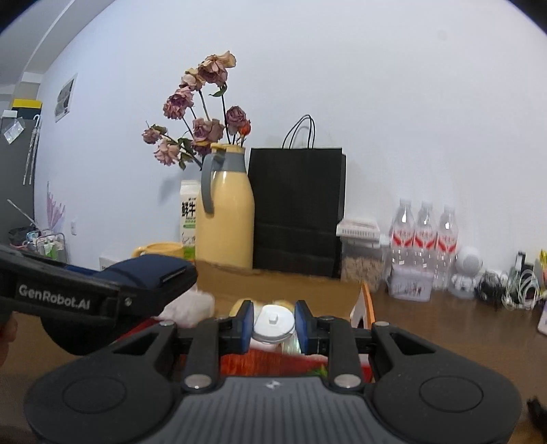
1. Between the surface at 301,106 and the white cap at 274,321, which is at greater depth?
The surface at 301,106 is farther.
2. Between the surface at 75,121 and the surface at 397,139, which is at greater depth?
The surface at 75,121 is farther.
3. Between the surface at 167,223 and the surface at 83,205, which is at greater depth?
The surface at 83,205 is farther.
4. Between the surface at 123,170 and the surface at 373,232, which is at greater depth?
The surface at 123,170 is farther.
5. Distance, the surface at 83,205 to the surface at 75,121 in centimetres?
About 61.3 cm apart.
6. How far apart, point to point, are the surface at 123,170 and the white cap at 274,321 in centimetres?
Roughly 117.3 cm in a straight line.
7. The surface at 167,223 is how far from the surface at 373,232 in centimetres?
75.2 cm
